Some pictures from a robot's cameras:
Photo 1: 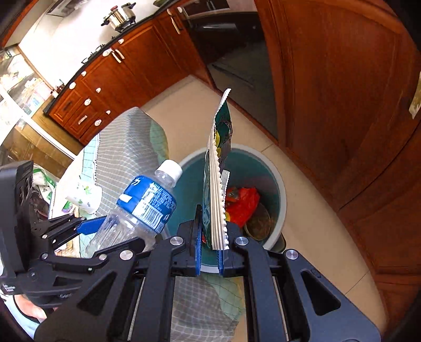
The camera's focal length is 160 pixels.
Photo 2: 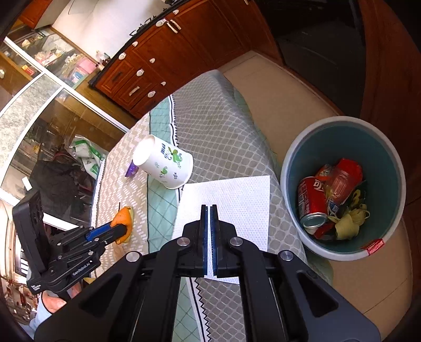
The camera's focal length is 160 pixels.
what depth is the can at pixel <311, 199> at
10.0 inches.
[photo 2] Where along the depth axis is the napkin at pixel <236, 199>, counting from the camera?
8.0 inches.
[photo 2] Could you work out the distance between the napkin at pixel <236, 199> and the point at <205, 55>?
51.4 inches.
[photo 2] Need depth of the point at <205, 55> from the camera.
42.6 inches.
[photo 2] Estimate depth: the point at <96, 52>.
43.4 inches.
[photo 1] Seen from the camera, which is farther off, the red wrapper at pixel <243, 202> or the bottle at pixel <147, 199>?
The red wrapper.
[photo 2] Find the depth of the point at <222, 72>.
48.6 inches.
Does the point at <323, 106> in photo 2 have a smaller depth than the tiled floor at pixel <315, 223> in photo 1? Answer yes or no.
No.
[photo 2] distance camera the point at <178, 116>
14.4 inches.
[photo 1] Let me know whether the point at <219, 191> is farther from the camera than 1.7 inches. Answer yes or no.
Yes.
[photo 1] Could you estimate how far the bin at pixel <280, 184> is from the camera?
9.2 inches.
